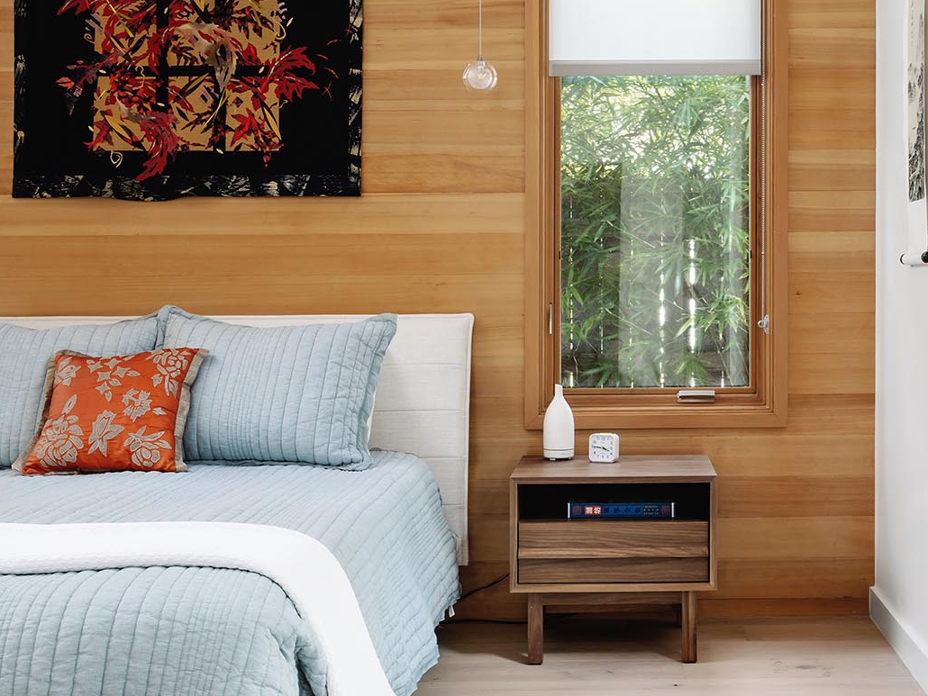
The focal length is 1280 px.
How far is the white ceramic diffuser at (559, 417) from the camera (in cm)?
363.1
